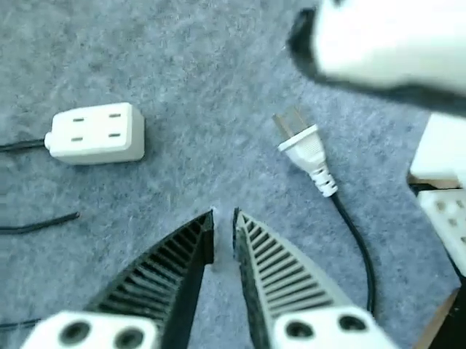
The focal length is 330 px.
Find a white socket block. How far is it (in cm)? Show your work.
Location: (97, 134)
Opposite edges: (46, 138), (143, 130)
Apparent size = √((143 − 46)² + (138 − 130)²) = 97 px
Physical size ≈ 5.6 cm
Distance = focal length × physical size / apparent size = 330 × 5.6 / 97 = 19.1 cm
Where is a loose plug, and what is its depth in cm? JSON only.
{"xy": [300, 142], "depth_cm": 17.4}
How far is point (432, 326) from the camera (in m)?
0.176
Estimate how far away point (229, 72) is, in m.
0.193
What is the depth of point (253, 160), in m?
0.190
